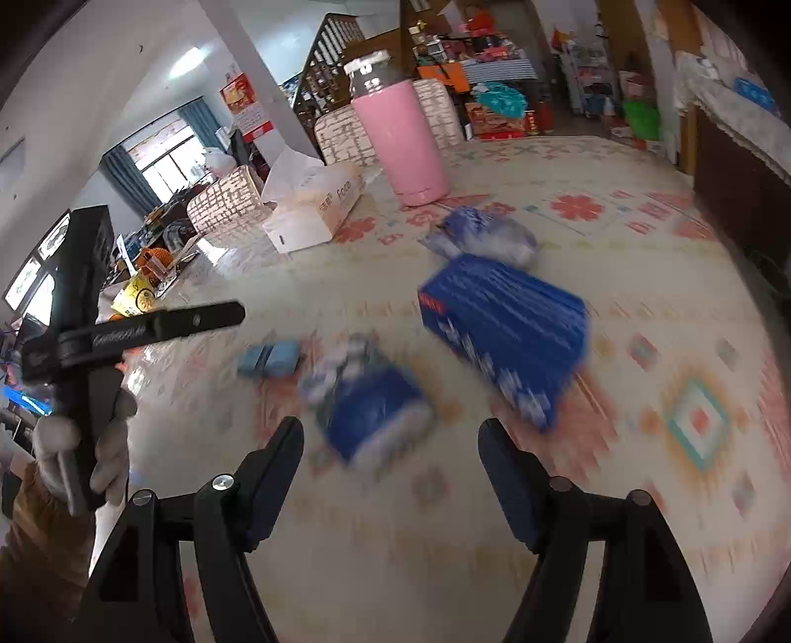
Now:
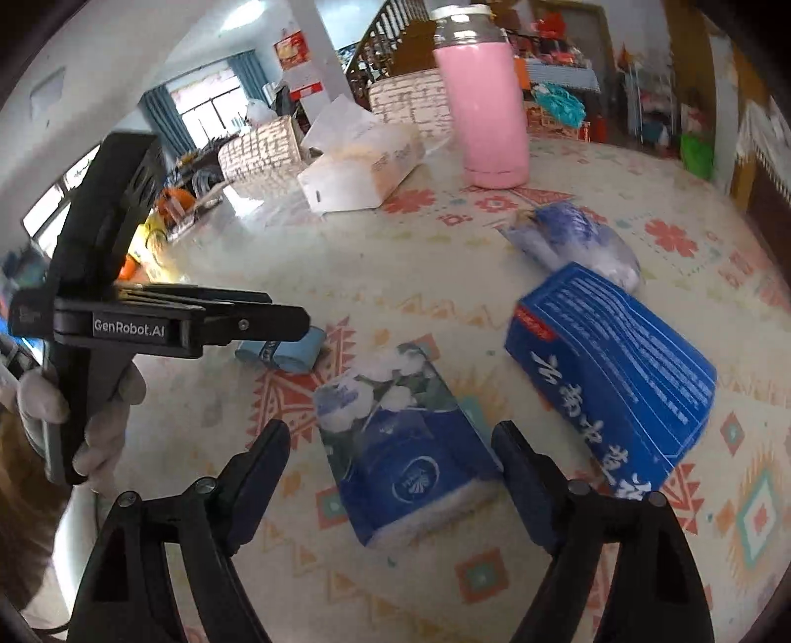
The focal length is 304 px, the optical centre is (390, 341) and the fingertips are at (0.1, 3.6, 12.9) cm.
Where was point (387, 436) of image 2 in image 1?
[346, 398]
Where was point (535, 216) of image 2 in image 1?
[443, 224]
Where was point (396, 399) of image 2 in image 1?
[349, 371]
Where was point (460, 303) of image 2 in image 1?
[395, 302]
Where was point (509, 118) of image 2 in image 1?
[420, 146]
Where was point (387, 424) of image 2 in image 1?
[346, 389]
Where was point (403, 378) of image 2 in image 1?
[352, 357]
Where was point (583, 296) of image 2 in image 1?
[466, 275]
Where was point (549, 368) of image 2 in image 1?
[451, 331]
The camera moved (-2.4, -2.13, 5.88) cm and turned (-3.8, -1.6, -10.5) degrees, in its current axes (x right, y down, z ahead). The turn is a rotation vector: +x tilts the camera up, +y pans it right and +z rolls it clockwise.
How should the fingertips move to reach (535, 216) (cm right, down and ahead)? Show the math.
Same point in image 1: (443, 224)
Lens distortion: too large to triangulate
Depth by eye ≈ 16.3 cm
Right of the camera ≈ 9.1 cm
Down from the camera ≈ -7.8 cm
From the fingertips = (right, down, depth) - fingertips = (9.1, -7.8, 16.3) - (0.1, 3.6, 12.9) = (9.0, -11.4, 3.4) cm
Would closing now pinch that exact spot? no
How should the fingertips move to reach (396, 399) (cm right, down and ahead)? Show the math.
Same point in image 1: (349, 371)
Lens distortion: small
Corrected for the turn = (349, 371) rotated by (3.8, 1.6, 10.5) degrees = (355, 344)
Parallax in y = 344 - 399 = -55 px
Pixels from centre = 344 - 341 = 3 px
Depth = (focal length × move down - pixels from centre × move ahead) / parallax = (304 × (-2.13) - 3 × 5.88) / (-55) = (-647.52 - 17.64) / (-55) = -665.16 / (-55) = 12.1 cm
Right of the camera = (x - centre x) × depth / focal length = (396 - 390) × 12.1 / 304 = 0.2 cm
Down from the camera = (y - centre y) × depth / focal length = (399 - 341) × 12.1 / 304 = 2.3 cm
From the fingertips = (right, down, depth) - fingertips = (0.2, 2.3, 12.1) - (0.1, 3.6, 12.9) = (0.1, -1.3, -0.8) cm
Would closing now pinch that exact spot? maybe
